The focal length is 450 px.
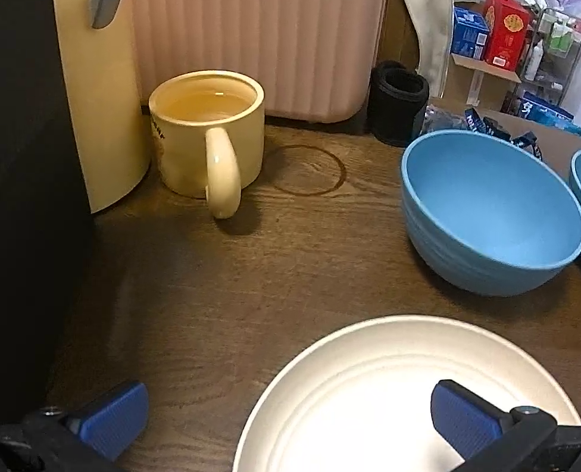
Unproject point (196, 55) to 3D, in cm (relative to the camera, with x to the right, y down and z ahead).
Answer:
(-9.2, -18.1, 41.2)

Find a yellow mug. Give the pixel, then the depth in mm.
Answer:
(206, 140), 324 mm

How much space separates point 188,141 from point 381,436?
25.1cm

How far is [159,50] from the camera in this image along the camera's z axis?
16.18 inches

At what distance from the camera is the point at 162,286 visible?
31.3 cm

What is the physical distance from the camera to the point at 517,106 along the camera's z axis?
5.831ft

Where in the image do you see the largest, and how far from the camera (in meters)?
(492, 211), 0.359 meters

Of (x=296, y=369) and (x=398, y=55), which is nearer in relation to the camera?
(x=296, y=369)

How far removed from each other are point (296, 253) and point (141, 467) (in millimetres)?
192

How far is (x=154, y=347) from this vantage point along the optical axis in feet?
0.91

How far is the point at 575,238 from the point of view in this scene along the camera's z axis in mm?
281

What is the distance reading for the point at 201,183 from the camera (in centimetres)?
36.4

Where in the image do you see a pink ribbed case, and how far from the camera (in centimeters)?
(257,9), 36.9 centimeters

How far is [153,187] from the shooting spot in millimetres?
388

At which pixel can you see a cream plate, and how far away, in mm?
(388, 402), 246 mm

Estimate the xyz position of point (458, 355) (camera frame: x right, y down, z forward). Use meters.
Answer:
(0.103, 0.072, 0.252)

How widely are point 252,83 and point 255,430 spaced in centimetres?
28.8

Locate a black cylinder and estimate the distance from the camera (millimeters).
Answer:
(398, 104), 419 millimeters

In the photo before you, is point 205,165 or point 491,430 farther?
point 205,165

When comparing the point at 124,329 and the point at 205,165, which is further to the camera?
the point at 205,165

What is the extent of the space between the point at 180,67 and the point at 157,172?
0.376 feet

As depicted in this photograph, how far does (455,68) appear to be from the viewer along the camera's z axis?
1723mm

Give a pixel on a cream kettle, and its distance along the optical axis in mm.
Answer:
[96,56], 276 mm
